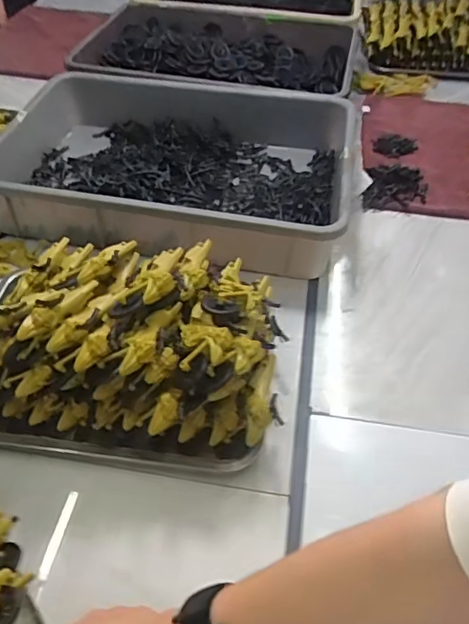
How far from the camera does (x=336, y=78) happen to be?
3.548 ft

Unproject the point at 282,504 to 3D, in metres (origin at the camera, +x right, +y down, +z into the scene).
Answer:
(0.047, 0.186, 0.526)

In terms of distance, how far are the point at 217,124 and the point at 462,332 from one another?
52.0 cm

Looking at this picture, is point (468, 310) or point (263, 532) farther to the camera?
point (468, 310)

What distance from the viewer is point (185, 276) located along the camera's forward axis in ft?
1.83

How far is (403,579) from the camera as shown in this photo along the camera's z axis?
0.27 m

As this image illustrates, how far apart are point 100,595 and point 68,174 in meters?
0.64

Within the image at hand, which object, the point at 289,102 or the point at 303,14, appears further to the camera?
the point at 303,14

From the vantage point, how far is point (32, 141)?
2.797 feet

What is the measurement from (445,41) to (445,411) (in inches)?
37.38

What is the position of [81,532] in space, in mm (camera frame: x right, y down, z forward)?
(-140, 201, 490)

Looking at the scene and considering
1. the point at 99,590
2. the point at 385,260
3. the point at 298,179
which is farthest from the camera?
the point at 298,179

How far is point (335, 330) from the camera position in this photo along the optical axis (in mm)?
679

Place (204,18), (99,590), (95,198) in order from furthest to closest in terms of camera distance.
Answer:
(204,18) → (95,198) → (99,590)

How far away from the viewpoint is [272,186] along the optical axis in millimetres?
864

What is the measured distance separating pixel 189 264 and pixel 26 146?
0.42 meters

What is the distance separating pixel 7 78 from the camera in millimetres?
1108

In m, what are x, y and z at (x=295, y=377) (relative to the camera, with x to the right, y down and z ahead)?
(0.069, 0.076, 0.625)

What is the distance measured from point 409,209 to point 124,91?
1.666ft

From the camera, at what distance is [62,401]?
54.1 cm

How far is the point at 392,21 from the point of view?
1207 mm

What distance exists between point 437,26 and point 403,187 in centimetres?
57.1

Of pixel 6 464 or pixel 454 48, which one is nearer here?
pixel 6 464
